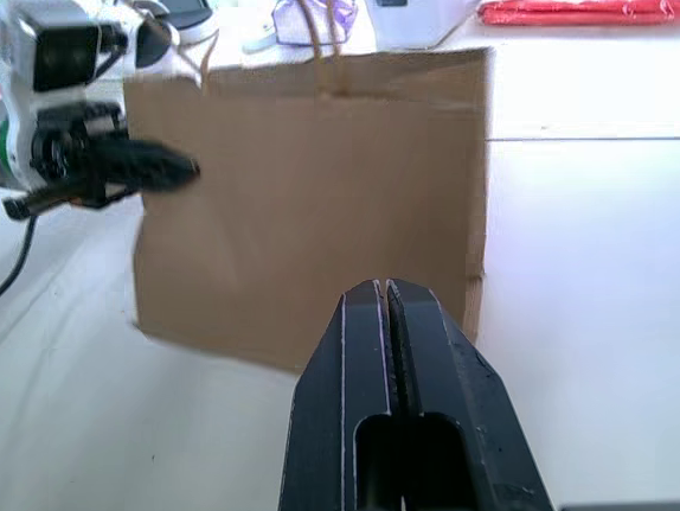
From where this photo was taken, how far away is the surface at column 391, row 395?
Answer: 0.065 metres
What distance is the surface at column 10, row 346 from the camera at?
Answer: 0.345 metres
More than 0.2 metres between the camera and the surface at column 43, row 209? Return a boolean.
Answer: true
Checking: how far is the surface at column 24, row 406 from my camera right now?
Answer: 0.305 metres
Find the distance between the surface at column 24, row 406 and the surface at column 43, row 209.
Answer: 0.136 metres
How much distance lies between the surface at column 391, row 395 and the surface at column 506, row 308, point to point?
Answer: 0.218 metres
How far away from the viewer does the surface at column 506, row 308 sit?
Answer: 0.265 metres
